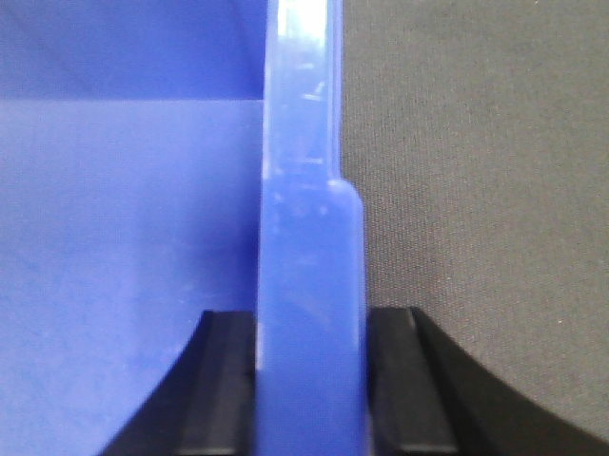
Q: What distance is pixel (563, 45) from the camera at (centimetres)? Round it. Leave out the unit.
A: 35
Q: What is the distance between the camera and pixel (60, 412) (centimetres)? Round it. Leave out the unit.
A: 26
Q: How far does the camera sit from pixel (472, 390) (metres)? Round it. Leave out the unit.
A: 0.08
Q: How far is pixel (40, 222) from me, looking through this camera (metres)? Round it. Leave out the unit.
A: 0.28
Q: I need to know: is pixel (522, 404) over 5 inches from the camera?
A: No
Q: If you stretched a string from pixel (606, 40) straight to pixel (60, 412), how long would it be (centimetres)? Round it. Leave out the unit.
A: 43
